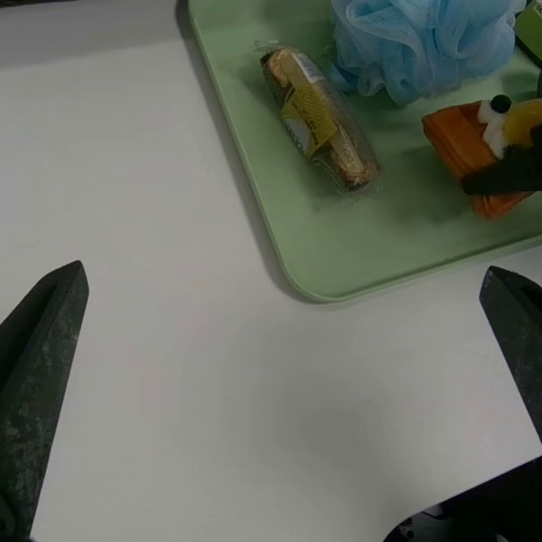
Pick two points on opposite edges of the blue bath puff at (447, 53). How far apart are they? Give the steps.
Real span ≈ 12.3 cm
Edges: (335, 53), (513, 53)
Apparent span = 513 - 335 = 178 px
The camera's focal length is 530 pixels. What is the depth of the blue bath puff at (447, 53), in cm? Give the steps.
Depth = focal length · real span / apparent span = 530 · 12.3 / 178 = 36.6 cm
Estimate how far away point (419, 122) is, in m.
0.41
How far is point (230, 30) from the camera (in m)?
0.40
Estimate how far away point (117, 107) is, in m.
0.37
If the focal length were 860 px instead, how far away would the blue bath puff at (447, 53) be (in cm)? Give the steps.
Depth = focal length · real span / apparent span = 860 · 12.3 / 178 = 59.4 cm
